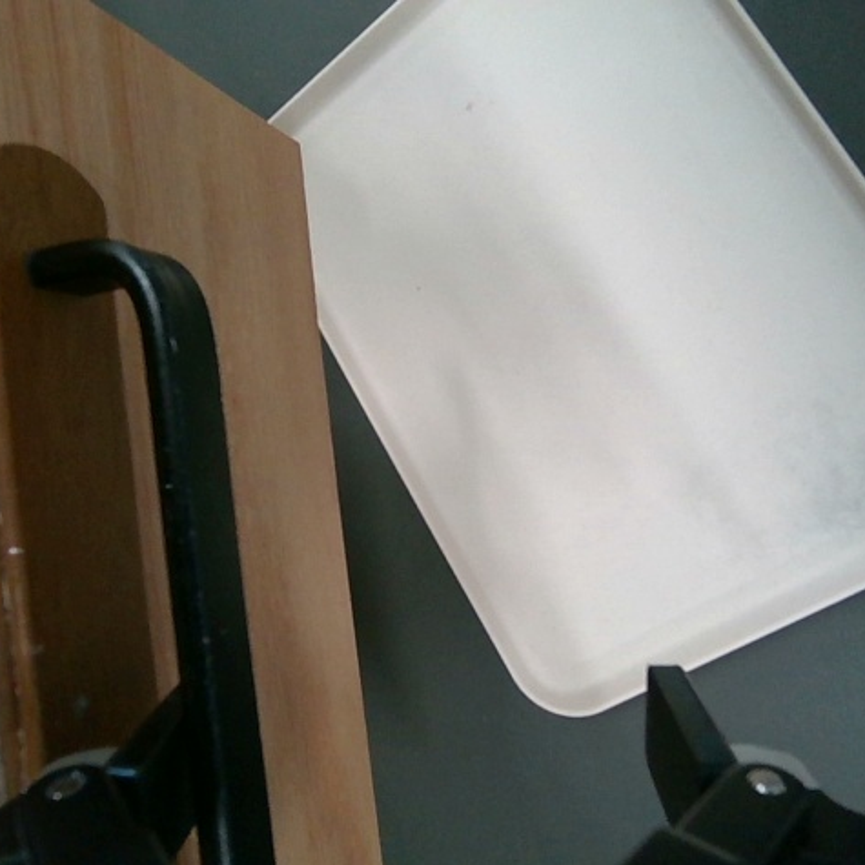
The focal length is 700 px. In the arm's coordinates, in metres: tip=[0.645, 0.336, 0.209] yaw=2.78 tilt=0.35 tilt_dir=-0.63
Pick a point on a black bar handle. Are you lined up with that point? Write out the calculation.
Black bar handle: at (219, 696)
Where the gripper would land: (604, 523)
Gap right in the picture ≈ -0.023 m
Gap up in the picture ≈ 0.010 m (measured in the arm's xy plane; from this camera angle, the point appears below the landing spot)
Picture right, in the arm's axes = (cos(yaw), sin(yaw)) = (cos(2.78), sin(2.78)) = (-0.935, 0.354)
Picture up, in the arm's axes = (-sin(yaw), cos(yaw)) = (-0.354, -0.935)
Move = gap right × picture right + gap up × picture up = -0.023 × (-0.935, 0.354) + 0.010 × (-0.354, -0.935) = (0.018, -0.017) m
Goal = tip + move = (0.645, 0.336) + (0.018, -0.017) = (0.663, 0.319) m
Distance to move = √(0.018² + (-0.017)²) = 0.025 m
Lined up (within 0.02 m)? 0.025 ≥ 0.02, so no
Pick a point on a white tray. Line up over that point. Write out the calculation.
White tray: at (680, 401)
Where the gripper would land: (604, 523)
Gap right in the picture ≈ 0.038 m
Gap up in the picture ≈ 0.063 m
Picture right, in the arm's axes = (cos(yaw), sin(yaw)) = (cos(2.78), sin(2.78)) = (-0.935, 0.354)
Picture up, in the arm's axes = (-sin(yaw), cos(yaw)) = (-0.354, -0.935)
Move = gap right × picture right + gap up × picture up = 0.038 × (-0.935, 0.354) + 0.063 × (-0.354, -0.935) = (-0.058, -0.045) m
Goal = tip + move = (0.645, 0.336) + (-0.058, -0.045) = (0.587, 0.291) m
Distance to move = √((-0.058)² + (-0.045)²) = 0.073 m
Already lined up (within 0.02 m)? 0.073 ≥ 0.02, so no
